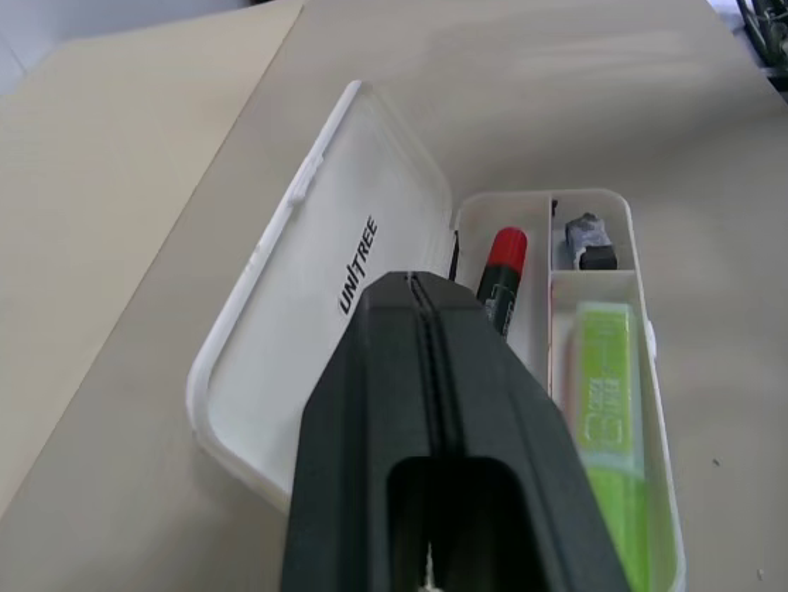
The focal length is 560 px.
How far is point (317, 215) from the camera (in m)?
0.189
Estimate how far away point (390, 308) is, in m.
0.075
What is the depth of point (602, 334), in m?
0.211
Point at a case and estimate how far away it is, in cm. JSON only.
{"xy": [367, 178], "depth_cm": 22.6}
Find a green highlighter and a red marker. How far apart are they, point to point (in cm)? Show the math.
Green highlighter: pixel (606, 411), depth ≈ 18.9 cm
Red marker: pixel (503, 273), depth ≈ 24.0 cm
Difference across the image ≈ 5.2 cm
Depth difference = 24.0 - 18.9 = 5.1 cm
Total distance = √(difference across the image² + depth difference²) = √(5.2² + 5.1²) = 7.3 cm
